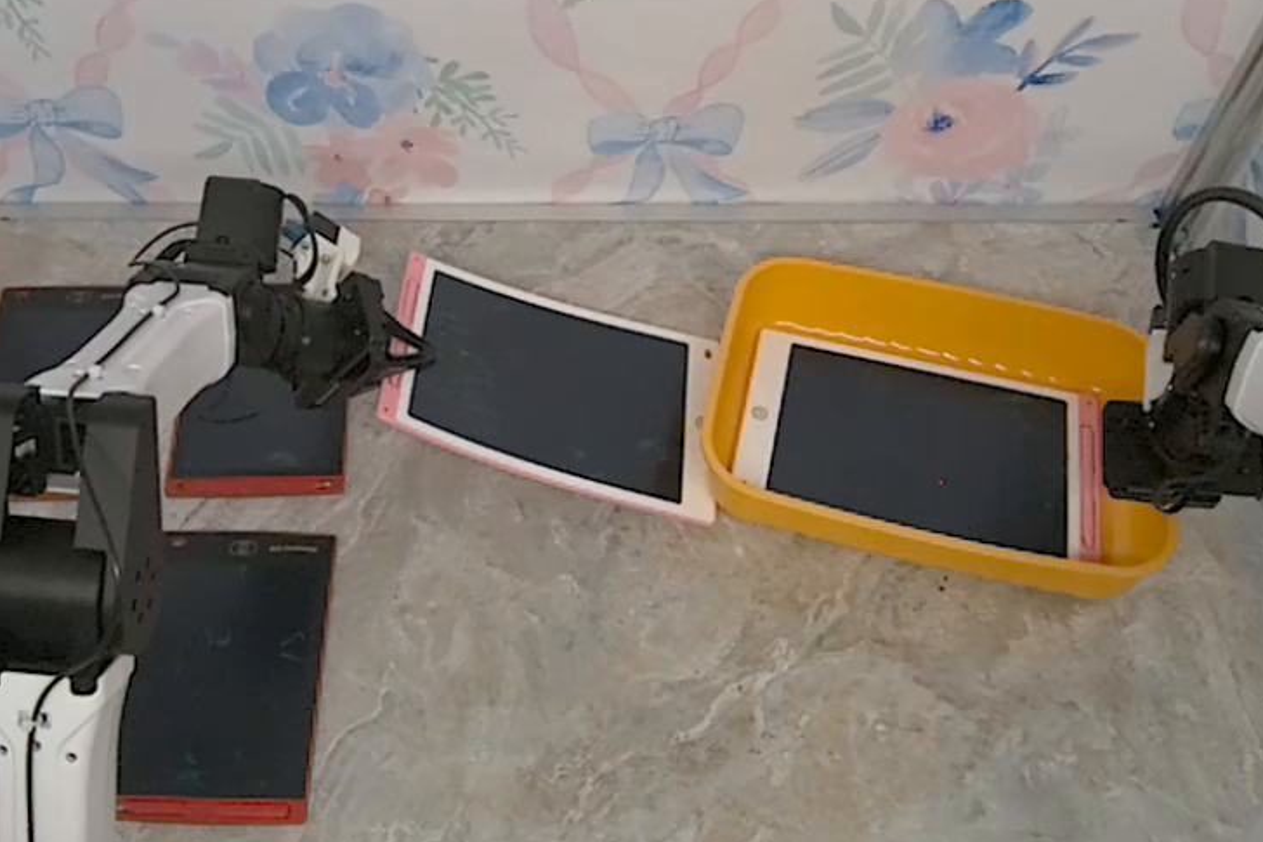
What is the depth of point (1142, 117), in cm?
118.2
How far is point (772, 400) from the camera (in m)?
1.089
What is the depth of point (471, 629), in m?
0.964
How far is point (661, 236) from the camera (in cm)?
121.4
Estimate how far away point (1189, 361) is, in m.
0.772
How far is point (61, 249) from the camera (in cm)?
120.4
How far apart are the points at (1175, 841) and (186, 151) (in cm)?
96.6
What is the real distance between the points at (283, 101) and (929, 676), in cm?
72.5
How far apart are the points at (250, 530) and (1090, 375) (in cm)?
70.7
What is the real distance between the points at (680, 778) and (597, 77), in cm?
59.9
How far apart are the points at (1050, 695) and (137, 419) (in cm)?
68.8
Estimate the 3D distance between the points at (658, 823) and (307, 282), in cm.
45.0
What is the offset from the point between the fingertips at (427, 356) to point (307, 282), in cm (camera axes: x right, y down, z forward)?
-8.4, -5.5, -8.4
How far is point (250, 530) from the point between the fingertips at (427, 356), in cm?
19.4
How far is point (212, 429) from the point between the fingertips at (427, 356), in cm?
19.5
